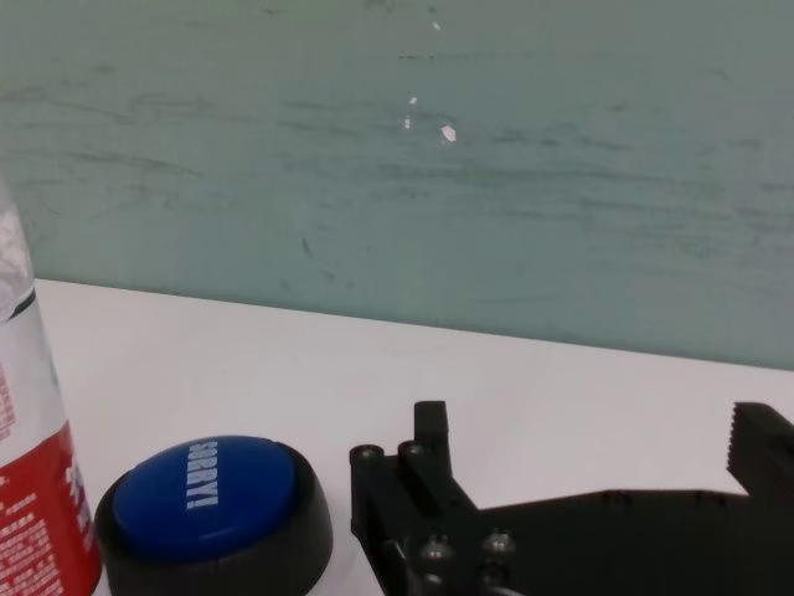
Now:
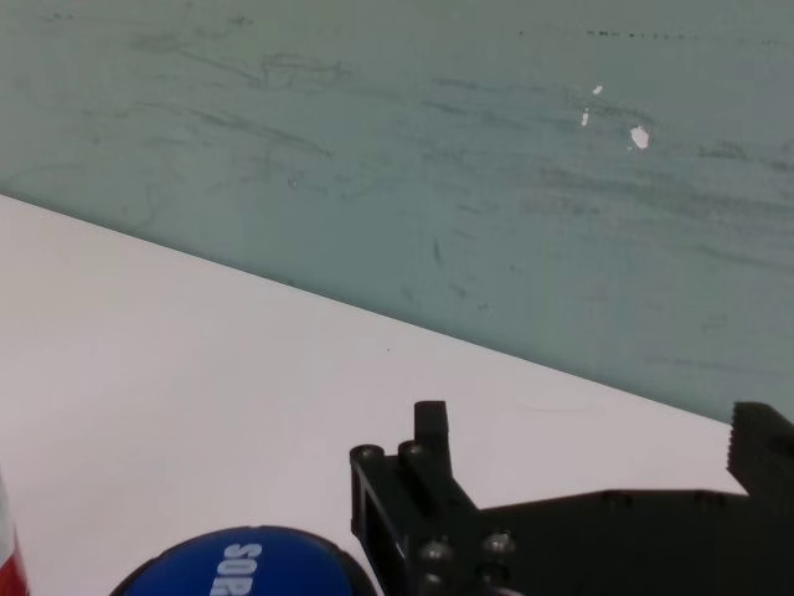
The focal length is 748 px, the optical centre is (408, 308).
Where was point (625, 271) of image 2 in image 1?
[454, 237]
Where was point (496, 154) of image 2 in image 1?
[343, 158]
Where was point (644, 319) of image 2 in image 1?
[473, 272]
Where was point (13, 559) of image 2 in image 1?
[67, 428]
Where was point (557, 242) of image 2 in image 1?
[401, 222]
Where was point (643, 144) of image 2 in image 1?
[452, 138]
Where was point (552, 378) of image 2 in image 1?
[412, 330]
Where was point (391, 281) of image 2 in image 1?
[269, 276]
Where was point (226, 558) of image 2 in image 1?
[192, 450]
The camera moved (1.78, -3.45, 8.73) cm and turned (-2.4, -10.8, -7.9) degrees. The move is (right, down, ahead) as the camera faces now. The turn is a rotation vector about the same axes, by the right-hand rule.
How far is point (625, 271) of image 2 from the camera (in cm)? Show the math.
Same point in image 1: (454, 237)
Lens distortion: small
Corrected for the turn = (454, 237) rotated by (2.4, 10.8, 7.9) degrees = (611, 220)
Parallax in y = 220 - 271 = -51 px
Pixels from centre = 220 - 308 = -88 px
Depth = (focal length · move down - pixels from centre · move ahead) / parallax = (748 · (-3.45) - (-88) · 8.73) / (-51) = (-2580.6 - (-768.24)) / (-51) = -1812.36 / (-51) = 35.5 cm
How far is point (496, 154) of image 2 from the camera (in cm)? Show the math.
Same point in image 1: (343, 158)
Lens distortion: small
Corrected for the turn = (343, 158) rotated by (2.4, 10.8, 7.9) degrees = (508, 127)
Parallax in y = 127 - 154 = -27 px
Pixels from centre = 127 - 308 = -181 px
Depth = (focal length · move down - pixels from centre · move ahead) / parallax = (748 · (-3.45) - (-181) · 8.73) / (-27) = (-2580.6 - (-1580.13)) / (-27) = -1000.47 / (-27) = 37.1 cm
